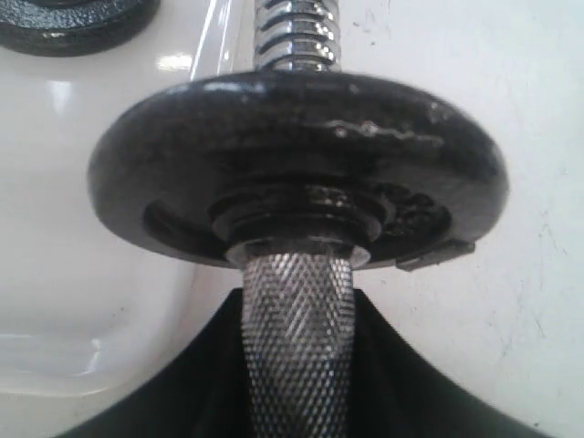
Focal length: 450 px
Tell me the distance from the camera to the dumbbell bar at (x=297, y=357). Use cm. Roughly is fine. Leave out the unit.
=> 8
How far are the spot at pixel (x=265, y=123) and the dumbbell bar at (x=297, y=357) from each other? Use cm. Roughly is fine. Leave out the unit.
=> 4
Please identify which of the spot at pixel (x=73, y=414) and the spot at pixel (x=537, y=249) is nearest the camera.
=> spot at pixel (x=73, y=414)
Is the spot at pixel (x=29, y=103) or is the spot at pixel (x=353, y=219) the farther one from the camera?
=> spot at pixel (x=29, y=103)
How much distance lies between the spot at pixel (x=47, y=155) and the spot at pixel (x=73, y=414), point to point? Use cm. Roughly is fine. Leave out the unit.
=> 10
